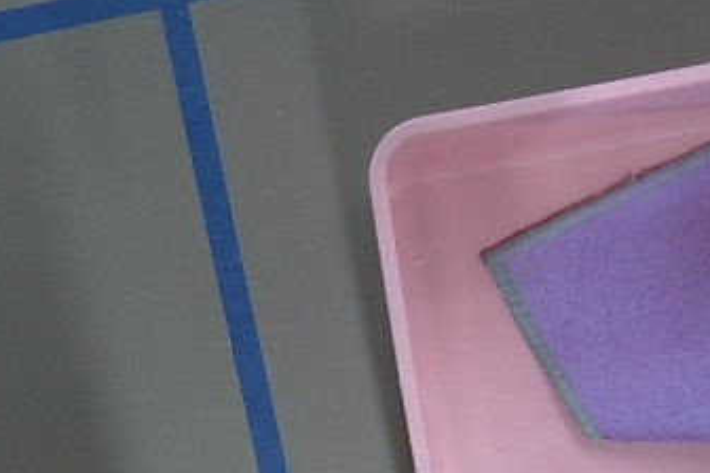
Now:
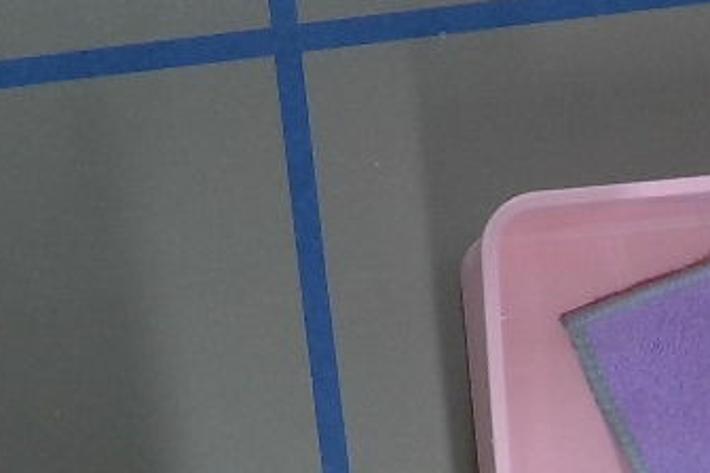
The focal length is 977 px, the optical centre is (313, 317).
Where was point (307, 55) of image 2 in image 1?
[193, 6]
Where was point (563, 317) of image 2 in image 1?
[482, 255]
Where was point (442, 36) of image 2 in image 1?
out of view
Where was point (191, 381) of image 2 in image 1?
[106, 355]
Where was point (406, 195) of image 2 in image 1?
[311, 142]
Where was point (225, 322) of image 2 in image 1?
[135, 291]
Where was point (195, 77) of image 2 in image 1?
[79, 38]
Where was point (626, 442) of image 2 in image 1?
[558, 376]
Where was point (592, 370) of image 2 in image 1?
[517, 306]
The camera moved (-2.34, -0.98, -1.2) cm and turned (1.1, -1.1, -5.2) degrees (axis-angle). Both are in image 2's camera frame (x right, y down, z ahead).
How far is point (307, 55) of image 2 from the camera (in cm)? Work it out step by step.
Same point in image 1: (193, 6)
Lens distortion: small
Corrected for the turn = (193, 6) rotated by (-1.1, 1.1, 5.2) degrees = (240, 18)
Shift in x = 240 − 307 = -67 px
Pixels from centre = 240 − 313 = -73 px
Depth = (focal length × move right − pixels from centre × move ahead) ÷ shift = (977 × (-2.34) − (-73) × (-1.2)) ÷ (-67) = (-2286.18 − 87.6) ÷ (-67) = -2373.78 ÷ (-67) = 35.4 cm
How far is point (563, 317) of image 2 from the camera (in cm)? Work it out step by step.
Same point in image 1: (482, 255)
Lens distortion: small
Corrected for the turn = (482, 255) rotated by (-1.1, 1.1, 5.2) degrees = (505, 290)
Shift in x = 505 − 563 = -58 px
Pixels from centre = 505 − 313 = 192 px
Depth = (focal length × move right − pixels from centre × move ahead) ÷ shift = (977 × (-2.34) − 192 × (-1.2)) ÷ (-58) = (-2286.18 − (-230.4)) ÷ (-58) = -2055.78 ÷ (-58) = 35.4 cm
